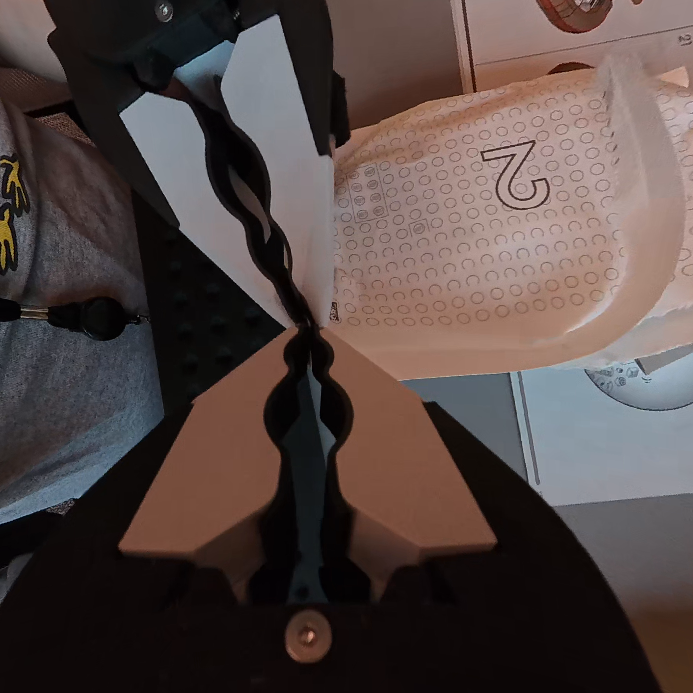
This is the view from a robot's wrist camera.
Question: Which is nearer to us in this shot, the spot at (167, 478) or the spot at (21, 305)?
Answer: The spot at (167, 478)

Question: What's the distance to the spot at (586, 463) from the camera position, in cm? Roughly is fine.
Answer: Approx. 26 centimetres

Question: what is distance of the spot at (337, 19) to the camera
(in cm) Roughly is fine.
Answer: Approx. 30 centimetres

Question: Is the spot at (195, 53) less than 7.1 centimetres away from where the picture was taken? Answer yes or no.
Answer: No

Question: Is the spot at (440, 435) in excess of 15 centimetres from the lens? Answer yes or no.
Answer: No

